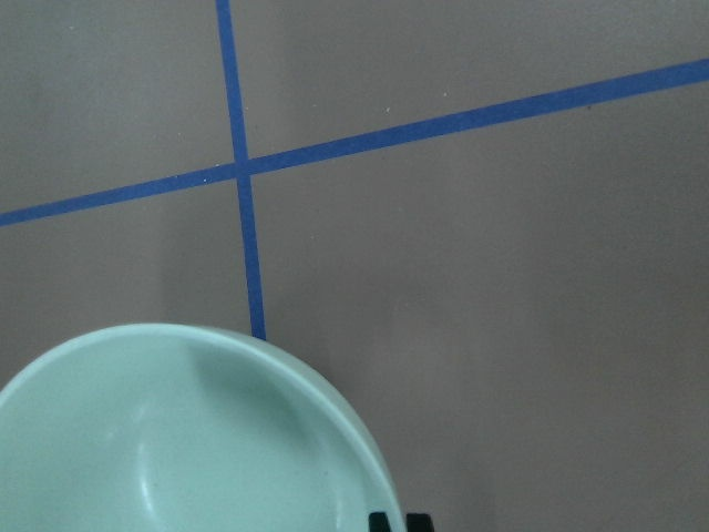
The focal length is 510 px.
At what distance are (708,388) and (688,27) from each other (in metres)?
0.17

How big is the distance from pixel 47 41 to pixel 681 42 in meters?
0.42

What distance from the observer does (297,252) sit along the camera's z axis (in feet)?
1.02

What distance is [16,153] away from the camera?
0.40 metres

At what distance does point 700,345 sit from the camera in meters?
0.23

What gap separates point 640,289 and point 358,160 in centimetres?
16.1

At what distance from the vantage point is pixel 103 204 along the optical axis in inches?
14.40

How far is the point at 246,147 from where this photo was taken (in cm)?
32.2

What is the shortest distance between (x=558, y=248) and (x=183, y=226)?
0.23m

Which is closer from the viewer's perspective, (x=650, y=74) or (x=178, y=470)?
(x=178, y=470)

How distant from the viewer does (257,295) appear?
32.0 centimetres

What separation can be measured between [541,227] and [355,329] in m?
0.12

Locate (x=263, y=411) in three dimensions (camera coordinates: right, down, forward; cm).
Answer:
(-3.4, 5.5, 19.1)

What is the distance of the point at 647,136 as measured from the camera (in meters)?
0.24

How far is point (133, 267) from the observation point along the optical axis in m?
0.36

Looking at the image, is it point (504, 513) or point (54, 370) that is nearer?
point (54, 370)

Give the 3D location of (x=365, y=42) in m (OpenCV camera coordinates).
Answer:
(0.006, -0.127, 0.293)

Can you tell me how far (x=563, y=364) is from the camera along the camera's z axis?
0.841 ft

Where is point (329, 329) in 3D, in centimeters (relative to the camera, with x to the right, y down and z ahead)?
(-1.5, 3.9, 30.2)

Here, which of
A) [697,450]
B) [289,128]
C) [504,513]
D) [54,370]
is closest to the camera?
[54,370]

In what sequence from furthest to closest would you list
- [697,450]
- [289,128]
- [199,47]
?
[199,47], [289,128], [697,450]

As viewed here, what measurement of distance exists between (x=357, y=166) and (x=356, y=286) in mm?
69
